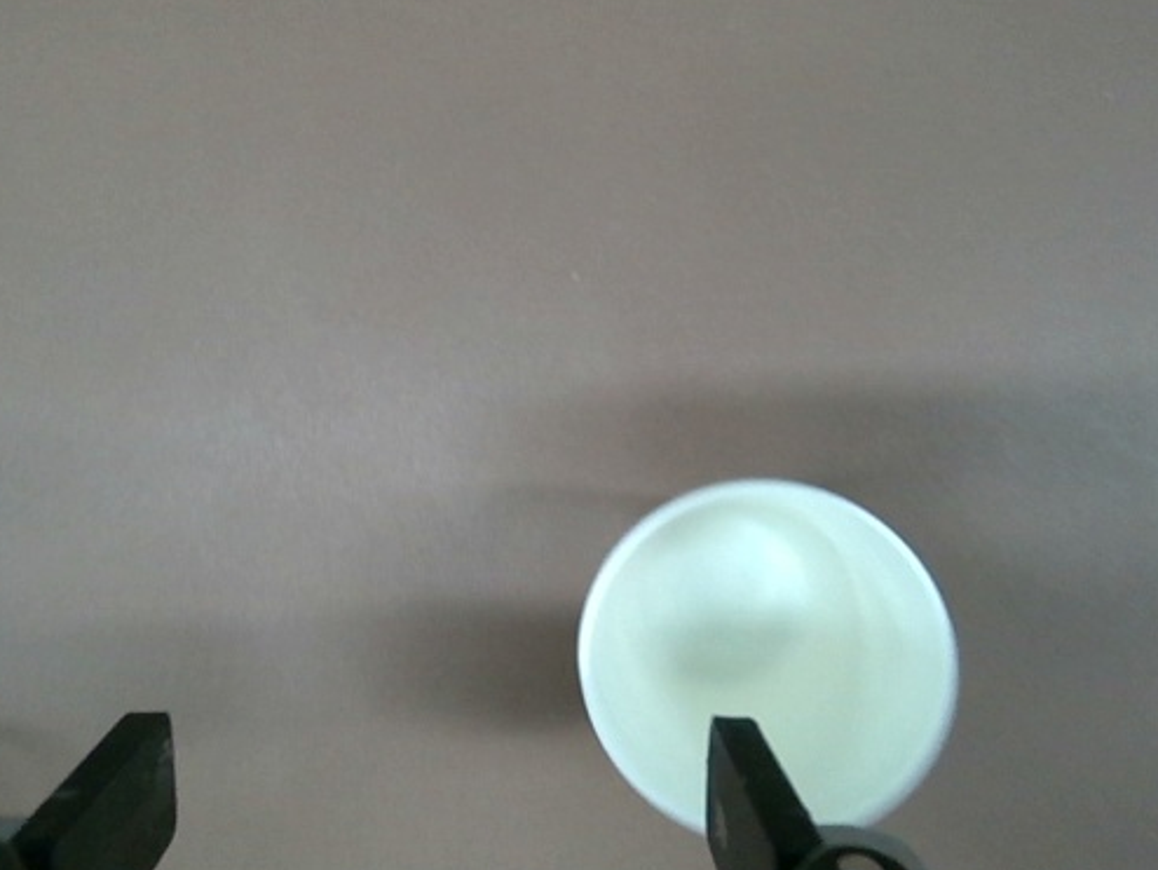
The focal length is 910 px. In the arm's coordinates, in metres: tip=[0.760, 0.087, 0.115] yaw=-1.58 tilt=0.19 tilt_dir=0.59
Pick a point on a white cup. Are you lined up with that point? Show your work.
White cup: pixel (767, 601)
Spot straight below the gripper: (506, 650)
Gap right in the image ≈ 0.079 m
Gap up in the image ≈ 0.015 m
Image right, in the arm's axes = (cos(yaw), sin(yaw)) = (cos(-1.58), sin(-1.58)) = (-0.009, -1.000)
Image up, in the arm's axes = (-sin(yaw), cos(yaw)) = (1.000, -0.009)
Move = gap right × image right + gap up × image up = 0.079 × (-0.009, -1.000) + 0.015 × (1.000, -0.009) = (0.014, -0.079) m
New position = tip + move = (0.760, 0.087) + (0.014, -0.079) = (0.774, 0.008) m
Length of the move = √(0.014² + (-0.079)²) = 0.080 m
Lined up (within 0.02 m)? 0.080 ≥ 0.02, so no
